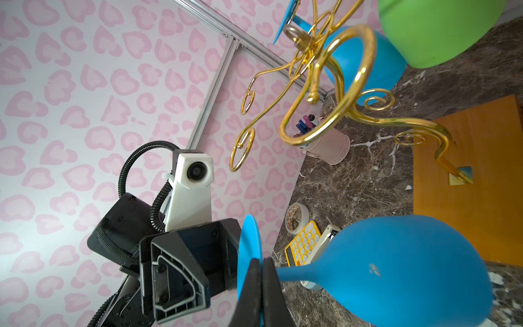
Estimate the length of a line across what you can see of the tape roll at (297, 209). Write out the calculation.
Actual span: about 9.7 cm
Edge pixels: (289, 232), (303, 205)
Span in the image = sqrt((303 - 289)^2 + (232 - 205)^2) = 30 px
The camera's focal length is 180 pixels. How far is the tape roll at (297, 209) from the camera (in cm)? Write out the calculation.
Depth = focal length * actual span / span in the image = 180 * 9.7 / 30 = 58.2 cm
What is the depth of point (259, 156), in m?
0.705
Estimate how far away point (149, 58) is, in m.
0.561
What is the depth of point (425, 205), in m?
0.297
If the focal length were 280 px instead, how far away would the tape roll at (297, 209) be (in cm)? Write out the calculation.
Depth = focal length * actual span / span in the image = 280 * 9.7 / 30 = 90.5 cm
